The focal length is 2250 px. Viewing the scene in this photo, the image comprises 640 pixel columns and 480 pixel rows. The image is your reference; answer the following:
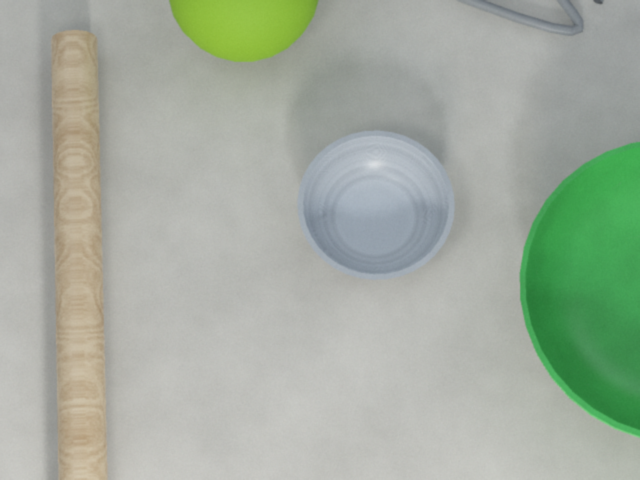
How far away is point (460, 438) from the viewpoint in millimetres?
1165

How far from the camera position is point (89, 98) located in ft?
3.928

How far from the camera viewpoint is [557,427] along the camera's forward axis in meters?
1.168

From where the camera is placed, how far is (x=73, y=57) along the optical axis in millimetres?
1201

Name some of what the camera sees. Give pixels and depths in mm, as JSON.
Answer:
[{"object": "bowl", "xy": [376, 205], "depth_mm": 1199}]

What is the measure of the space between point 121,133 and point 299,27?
0.376 ft

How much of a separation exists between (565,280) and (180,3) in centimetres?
24.9

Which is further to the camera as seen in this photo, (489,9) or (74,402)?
(489,9)

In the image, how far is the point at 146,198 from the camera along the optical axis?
1204mm

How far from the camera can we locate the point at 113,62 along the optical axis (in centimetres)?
122.7

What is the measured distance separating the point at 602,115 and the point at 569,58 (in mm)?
37

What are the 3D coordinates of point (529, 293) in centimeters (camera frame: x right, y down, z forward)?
(10.8, 2.8, 115.6)

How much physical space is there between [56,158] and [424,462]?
0.252m

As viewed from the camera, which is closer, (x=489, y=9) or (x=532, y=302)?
(x=532, y=302)

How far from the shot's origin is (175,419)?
116.8 centimetres

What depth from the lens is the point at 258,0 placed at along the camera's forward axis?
3.818 ft

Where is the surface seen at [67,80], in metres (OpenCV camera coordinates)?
(-0.135, -0.085, 1.197)
